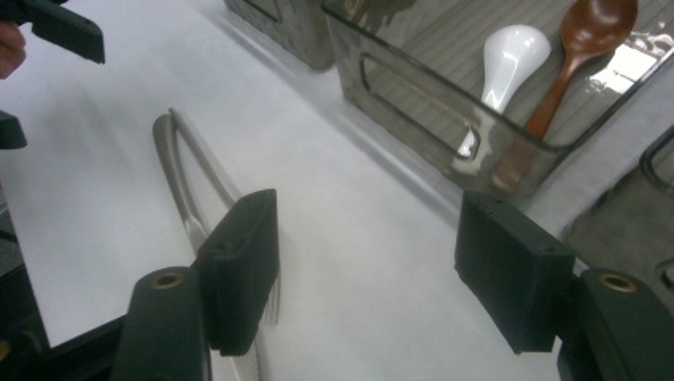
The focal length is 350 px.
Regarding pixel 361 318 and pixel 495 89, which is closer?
pixel 361 318

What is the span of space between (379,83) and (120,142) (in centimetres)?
21.3

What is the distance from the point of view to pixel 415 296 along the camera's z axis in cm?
19.0

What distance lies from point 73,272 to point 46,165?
108 millimetres

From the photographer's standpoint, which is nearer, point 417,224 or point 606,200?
point 606,200

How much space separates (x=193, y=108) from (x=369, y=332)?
0.22 metres

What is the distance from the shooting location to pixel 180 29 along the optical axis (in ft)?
1.10

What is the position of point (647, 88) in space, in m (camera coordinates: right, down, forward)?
(0.202, -0.067, 0.223)

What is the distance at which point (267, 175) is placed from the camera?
0.24 meters

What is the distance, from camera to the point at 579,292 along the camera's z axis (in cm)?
6.5

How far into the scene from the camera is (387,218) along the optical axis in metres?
0.21

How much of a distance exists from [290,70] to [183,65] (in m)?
0.10

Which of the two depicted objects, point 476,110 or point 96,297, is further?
point 96,297

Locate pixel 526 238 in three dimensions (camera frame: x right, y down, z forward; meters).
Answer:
(0.040, 0.010, 0.073)

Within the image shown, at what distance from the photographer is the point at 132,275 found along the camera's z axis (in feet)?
0.73

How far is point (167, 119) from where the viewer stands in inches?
10.96

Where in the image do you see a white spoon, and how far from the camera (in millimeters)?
(507, 61), 231 millimeters

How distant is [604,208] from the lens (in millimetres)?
149

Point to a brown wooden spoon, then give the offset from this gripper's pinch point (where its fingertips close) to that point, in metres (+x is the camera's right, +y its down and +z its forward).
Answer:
(579,48), offset (0.153, -0.102, 0.116)
